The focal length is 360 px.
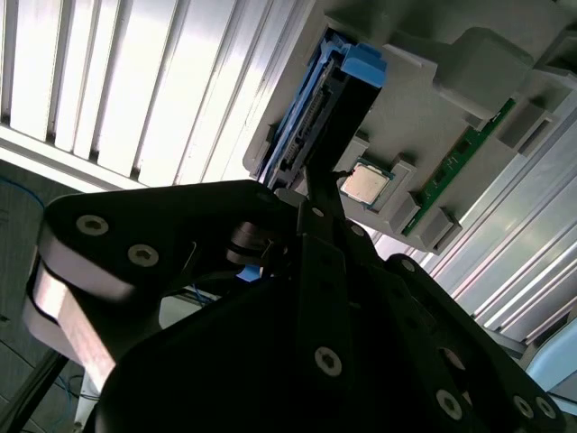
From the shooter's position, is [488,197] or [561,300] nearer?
[488,197]

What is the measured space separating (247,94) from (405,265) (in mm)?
222

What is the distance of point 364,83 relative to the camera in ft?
0.448

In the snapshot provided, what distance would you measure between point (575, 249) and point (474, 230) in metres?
0.107

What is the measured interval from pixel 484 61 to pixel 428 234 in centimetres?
21.3

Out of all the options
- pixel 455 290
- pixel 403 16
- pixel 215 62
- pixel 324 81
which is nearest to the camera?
pixel 324 81

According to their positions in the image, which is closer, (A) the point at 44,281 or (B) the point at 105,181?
(A) the point at 44,281

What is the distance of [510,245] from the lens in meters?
0.355

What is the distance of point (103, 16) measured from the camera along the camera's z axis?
0.882 feet

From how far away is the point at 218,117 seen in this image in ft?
1.001

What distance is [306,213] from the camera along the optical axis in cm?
11.7

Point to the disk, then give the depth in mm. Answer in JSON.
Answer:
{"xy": [328, 99], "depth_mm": 143}

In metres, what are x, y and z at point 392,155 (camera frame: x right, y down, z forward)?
(0.090, -0.050, 0.305)

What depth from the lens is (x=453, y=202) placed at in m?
0.327

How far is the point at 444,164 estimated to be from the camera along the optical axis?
301 mm

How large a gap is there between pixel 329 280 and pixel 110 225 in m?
0.052

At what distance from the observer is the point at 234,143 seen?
1.038 ft

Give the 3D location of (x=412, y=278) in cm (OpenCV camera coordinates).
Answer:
(4.0, 2.0, 11.3)
